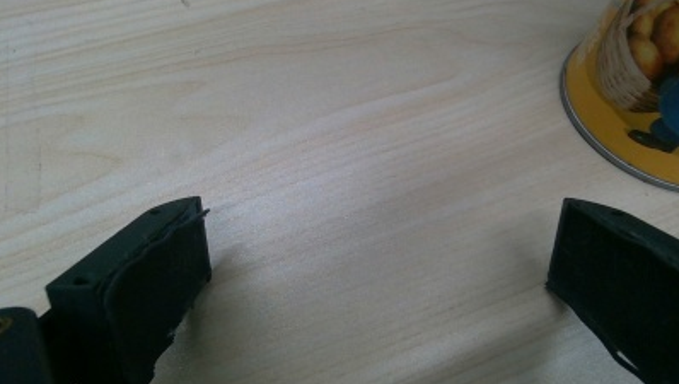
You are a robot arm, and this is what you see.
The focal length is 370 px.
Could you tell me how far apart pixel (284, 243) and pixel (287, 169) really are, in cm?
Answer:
2.4 cm
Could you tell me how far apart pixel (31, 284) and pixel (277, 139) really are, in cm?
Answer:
7.6 cm
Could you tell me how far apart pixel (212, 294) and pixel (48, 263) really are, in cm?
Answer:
4.6 cm
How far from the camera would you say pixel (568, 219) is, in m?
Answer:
0.080 m
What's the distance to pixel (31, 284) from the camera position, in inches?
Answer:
3.8 in
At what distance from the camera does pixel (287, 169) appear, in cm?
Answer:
11.3 cm
